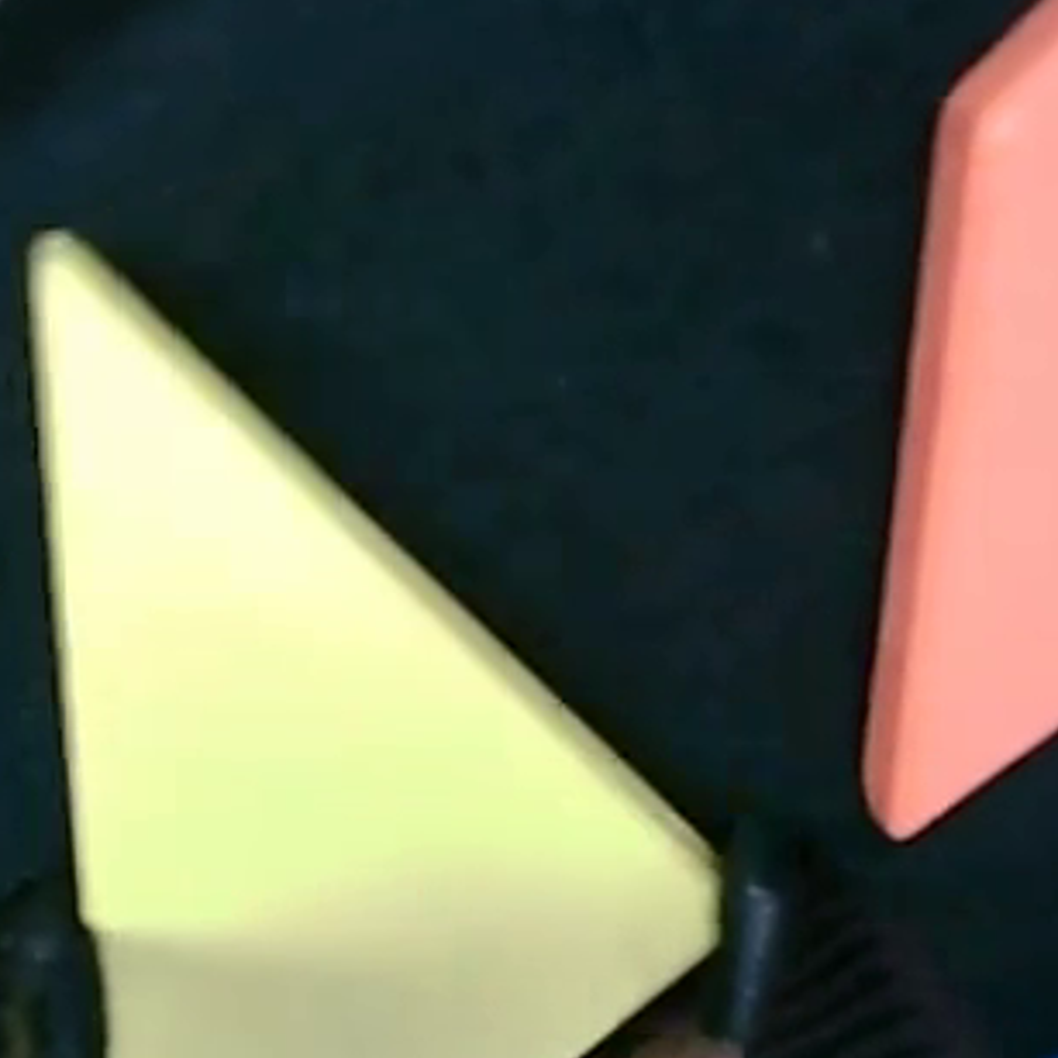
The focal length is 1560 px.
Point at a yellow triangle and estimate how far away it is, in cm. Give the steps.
Location: (377, 883)
Edges: (72, 821), (629, 775)
Apparent span = sqrt((629 - 72)^2 + (821 - 775)^2) = 559 px
Real span: about 3.8 cm
Depth = focal length * real span / apparent span = 1560 * 3.8 / 559 = 10.6 cm
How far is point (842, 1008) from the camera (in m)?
0.102
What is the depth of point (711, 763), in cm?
11.5
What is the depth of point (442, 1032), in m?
0.114
